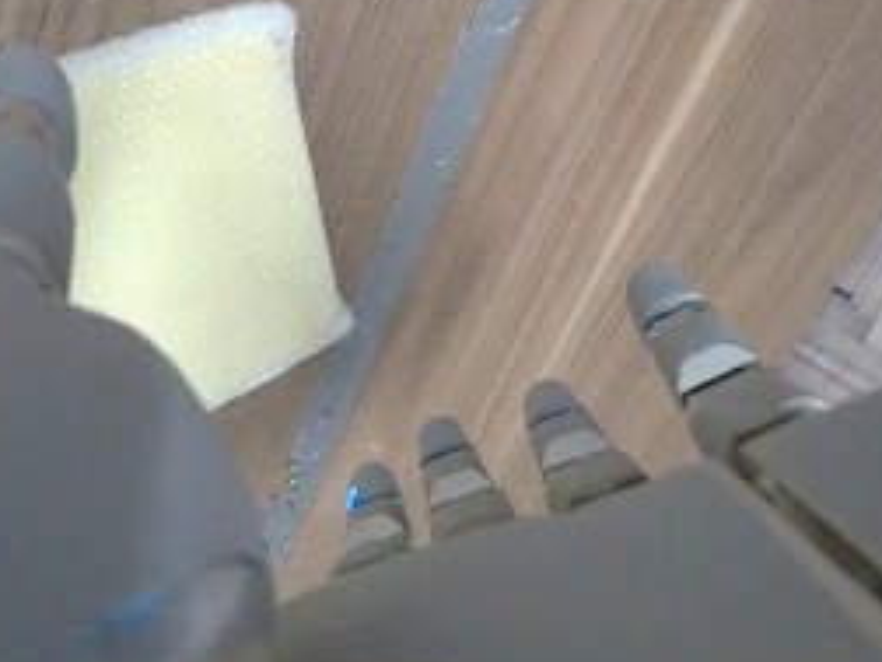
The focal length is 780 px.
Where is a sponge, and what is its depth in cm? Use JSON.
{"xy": [197, 194], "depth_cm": 20.1}
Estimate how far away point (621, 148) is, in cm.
28.4
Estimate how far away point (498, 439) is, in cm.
33.3
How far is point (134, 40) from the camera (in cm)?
18.6
